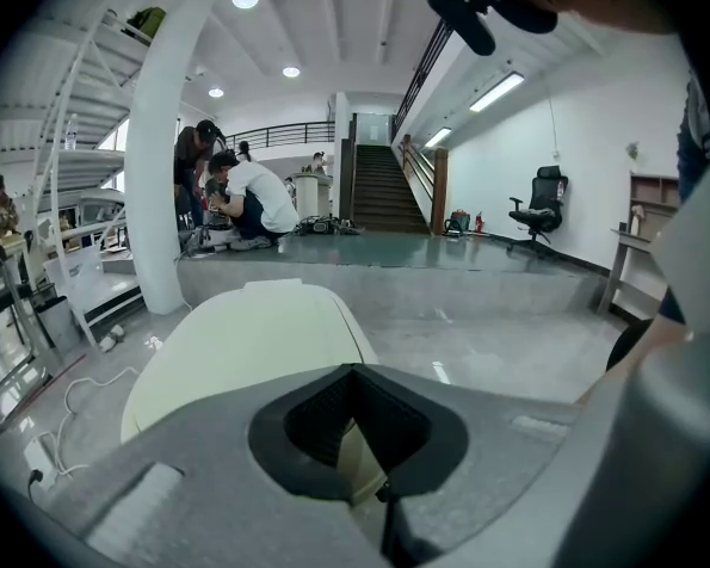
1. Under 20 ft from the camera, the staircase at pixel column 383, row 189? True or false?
true
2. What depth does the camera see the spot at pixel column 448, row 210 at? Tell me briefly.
Around 13.1 ft.
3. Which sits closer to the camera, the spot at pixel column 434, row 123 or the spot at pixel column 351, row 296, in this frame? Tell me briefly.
The spot at pixel column 351, row 296, it seems.
